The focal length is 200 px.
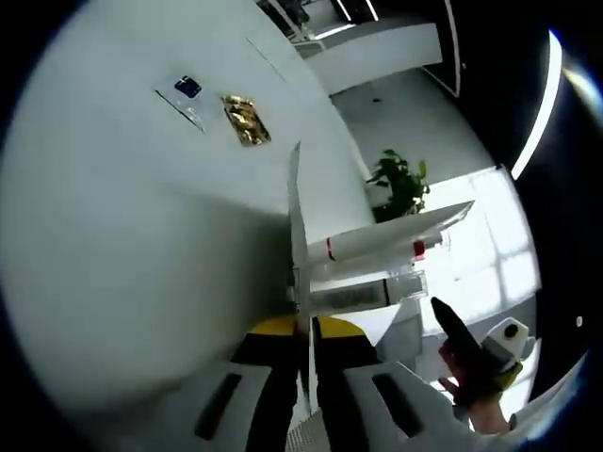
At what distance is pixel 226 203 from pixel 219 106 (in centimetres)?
10.2

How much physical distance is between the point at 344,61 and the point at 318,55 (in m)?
0.357

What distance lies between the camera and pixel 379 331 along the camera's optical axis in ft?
1.494

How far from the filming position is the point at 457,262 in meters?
1.807

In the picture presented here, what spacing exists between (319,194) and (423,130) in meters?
2.916

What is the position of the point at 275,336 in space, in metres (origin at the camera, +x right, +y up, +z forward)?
(-0.014, -0.052, 0.082)

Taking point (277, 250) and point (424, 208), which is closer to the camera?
point (277, 250)

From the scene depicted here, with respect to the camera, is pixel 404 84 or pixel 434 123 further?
pixel 404 84

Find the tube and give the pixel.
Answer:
(377, 243)

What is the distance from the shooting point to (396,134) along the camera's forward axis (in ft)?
8.145

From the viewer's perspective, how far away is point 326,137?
0.517m

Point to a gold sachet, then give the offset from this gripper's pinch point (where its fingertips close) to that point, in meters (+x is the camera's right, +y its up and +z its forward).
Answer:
[247, 120], offset (-0.062, 0.166, 0.066)

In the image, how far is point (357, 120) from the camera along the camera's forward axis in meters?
2.815

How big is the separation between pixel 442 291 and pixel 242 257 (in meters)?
2.453

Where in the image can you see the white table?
(113, 235)

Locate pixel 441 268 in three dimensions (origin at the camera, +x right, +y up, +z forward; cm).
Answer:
(158.2, -50.3, 190.1)

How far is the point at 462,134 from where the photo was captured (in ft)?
6.548

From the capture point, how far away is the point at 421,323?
5.985 feet

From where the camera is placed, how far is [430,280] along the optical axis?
1.945 m

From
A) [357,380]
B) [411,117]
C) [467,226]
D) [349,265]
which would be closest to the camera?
[357,380]

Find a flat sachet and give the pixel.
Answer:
[296, 216]
